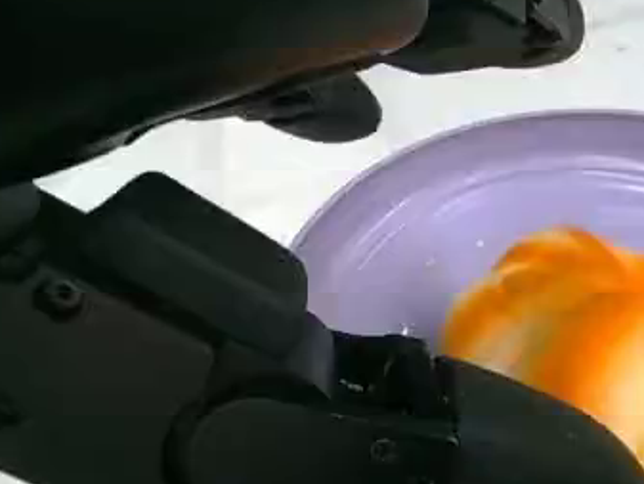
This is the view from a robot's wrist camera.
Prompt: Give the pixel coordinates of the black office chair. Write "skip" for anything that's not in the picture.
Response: skip

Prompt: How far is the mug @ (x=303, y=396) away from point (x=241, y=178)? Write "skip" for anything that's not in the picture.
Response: skip

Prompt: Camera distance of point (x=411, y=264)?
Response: 26.9cm.

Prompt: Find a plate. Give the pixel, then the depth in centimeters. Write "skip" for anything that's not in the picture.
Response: (x=583, y=163), 28.2cm

